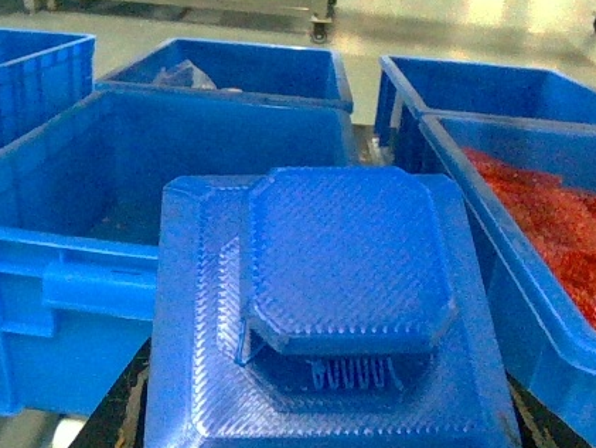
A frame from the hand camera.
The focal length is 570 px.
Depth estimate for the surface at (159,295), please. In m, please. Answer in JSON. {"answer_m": 0.073}
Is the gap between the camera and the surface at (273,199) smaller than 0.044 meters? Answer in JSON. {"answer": false}
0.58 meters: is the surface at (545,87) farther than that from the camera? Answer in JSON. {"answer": true}
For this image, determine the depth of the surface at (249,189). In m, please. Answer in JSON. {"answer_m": 0.077}
